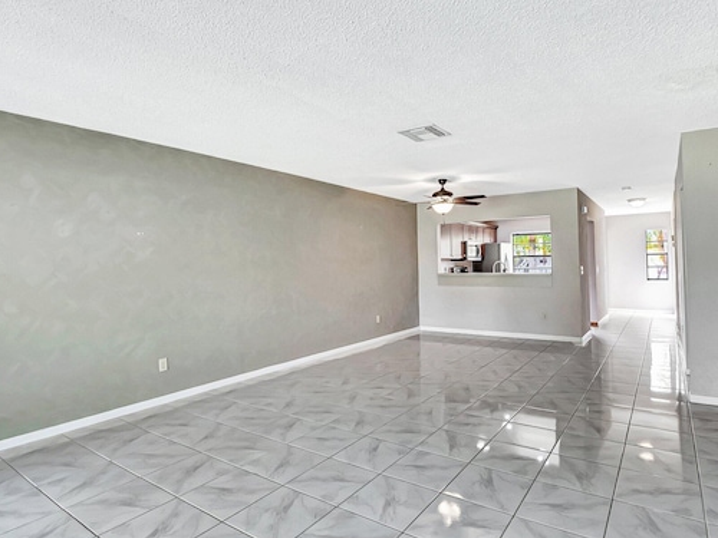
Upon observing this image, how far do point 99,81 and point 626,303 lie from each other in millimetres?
10848

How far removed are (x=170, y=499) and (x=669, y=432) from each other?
11.0ft

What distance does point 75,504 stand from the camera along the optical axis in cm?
246

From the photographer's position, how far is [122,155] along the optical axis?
3937mm

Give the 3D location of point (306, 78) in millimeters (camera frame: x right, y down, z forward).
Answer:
(-318, -1175, 2716)

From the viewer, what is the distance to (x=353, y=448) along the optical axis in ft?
10.0

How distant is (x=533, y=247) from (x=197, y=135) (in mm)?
8127

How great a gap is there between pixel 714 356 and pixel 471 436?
232cm

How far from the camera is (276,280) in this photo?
5.33 m

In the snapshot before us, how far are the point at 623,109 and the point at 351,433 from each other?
3182 millimetres

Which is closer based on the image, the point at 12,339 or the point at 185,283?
the point at 12,339

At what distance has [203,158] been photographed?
180 inches

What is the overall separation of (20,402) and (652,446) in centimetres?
447

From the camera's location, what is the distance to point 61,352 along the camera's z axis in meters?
3.55

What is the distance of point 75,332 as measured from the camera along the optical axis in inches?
143

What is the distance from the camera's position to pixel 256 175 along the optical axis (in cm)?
509

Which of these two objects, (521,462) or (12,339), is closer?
(521,462)

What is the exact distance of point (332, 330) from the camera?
6.16 m

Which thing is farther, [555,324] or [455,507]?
[555,324]

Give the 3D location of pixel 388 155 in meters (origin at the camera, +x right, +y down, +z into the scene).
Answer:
(0.31, -1.18, 4.58)

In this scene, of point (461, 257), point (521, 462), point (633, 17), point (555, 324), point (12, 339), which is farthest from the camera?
point (461, 257)

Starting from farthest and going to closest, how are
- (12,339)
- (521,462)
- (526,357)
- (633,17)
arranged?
1. (526,357)
2. (12,339)
3. (521,462)
4. (633,17)

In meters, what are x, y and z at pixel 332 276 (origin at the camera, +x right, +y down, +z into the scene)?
(-0.36, 0.10, 6.19)
